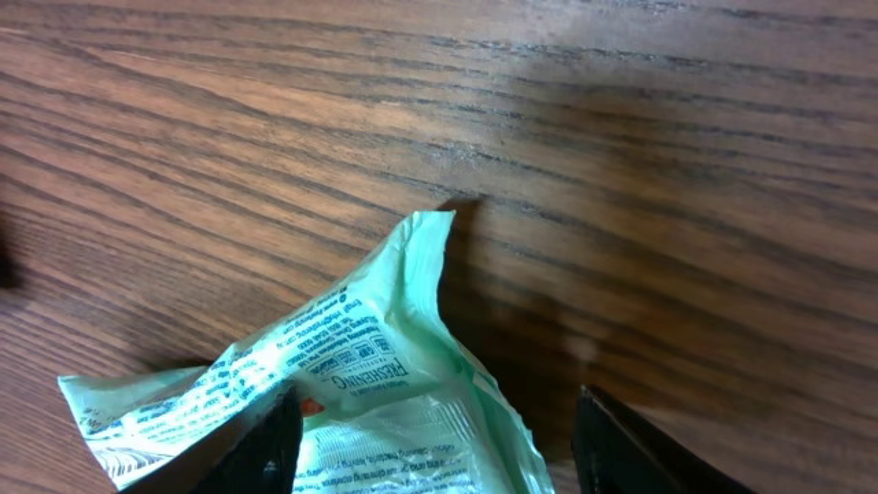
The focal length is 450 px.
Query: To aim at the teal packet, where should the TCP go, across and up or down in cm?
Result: 0.4 cm to the left, then 0.6 cm down
